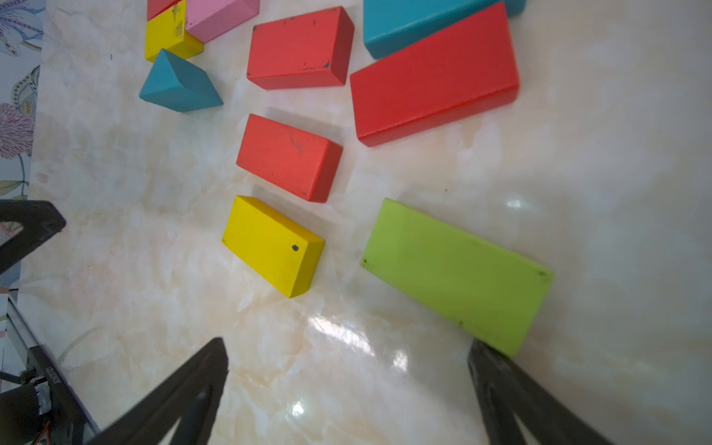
The teal brick at (x=179, y=87), left or right of the fingertips, and how much?
=> 11.0 cm left, approximately.
Give me the range from the camera to the teal brick at (x=179, y=87).
=> The teal brick at (x=179, y=87) sits about 16.0 cm away.
